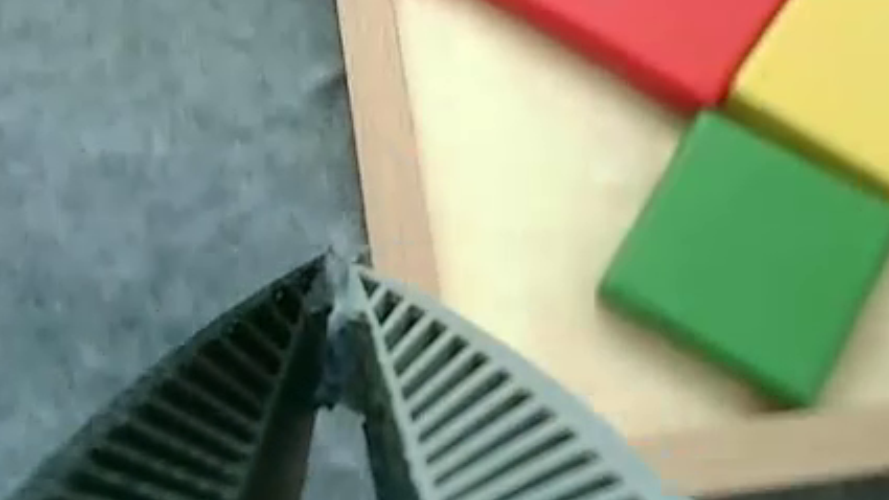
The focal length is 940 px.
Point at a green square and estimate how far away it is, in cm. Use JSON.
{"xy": [754, 254], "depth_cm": 14.2}
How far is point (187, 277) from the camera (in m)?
0.16
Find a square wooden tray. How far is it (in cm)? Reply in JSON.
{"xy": [511, 160], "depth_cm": 16.0}
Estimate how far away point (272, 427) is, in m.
0.10
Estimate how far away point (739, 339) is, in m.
0.14
